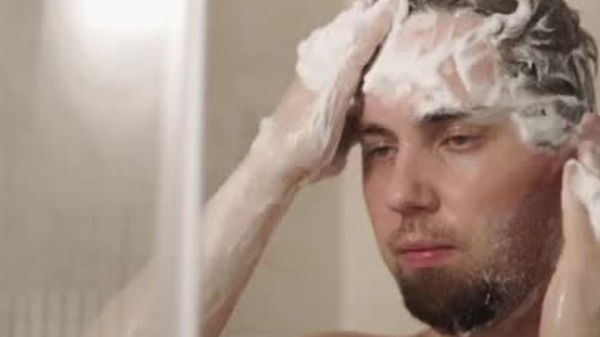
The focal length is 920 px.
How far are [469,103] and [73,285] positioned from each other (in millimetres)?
369

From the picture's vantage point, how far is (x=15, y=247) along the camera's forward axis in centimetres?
79

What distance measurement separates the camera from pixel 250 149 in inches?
35.2

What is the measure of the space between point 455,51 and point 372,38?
85 mm

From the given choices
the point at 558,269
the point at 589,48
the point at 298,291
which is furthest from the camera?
the point at 298,291

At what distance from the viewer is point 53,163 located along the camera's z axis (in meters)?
0.77

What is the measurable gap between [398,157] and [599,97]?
0.22 metres

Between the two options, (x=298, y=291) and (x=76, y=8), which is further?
(x=298, y=291)

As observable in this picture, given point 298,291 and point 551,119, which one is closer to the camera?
point 551,119

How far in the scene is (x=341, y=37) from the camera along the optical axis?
88cm

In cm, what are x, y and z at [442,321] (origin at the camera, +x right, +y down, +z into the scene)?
(13, 14, 85)

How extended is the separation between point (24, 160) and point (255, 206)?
0.20 m

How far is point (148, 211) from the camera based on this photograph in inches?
28.0

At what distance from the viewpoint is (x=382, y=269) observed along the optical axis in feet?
3.41

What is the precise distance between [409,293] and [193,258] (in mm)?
253

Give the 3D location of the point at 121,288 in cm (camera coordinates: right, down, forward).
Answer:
(-14, 9, 72)

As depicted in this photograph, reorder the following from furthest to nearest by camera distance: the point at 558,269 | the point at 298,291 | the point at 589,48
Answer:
the point at 298,291 > the point at 589,48 > the point at 558,269

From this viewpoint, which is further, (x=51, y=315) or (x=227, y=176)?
(x=227, y=176)

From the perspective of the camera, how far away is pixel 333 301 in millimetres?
1093

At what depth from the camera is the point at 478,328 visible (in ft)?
2.74

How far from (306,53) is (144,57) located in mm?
217

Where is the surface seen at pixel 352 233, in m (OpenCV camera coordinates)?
(0.06, 0.08, 1.08)

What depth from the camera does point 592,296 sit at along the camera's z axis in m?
0.69
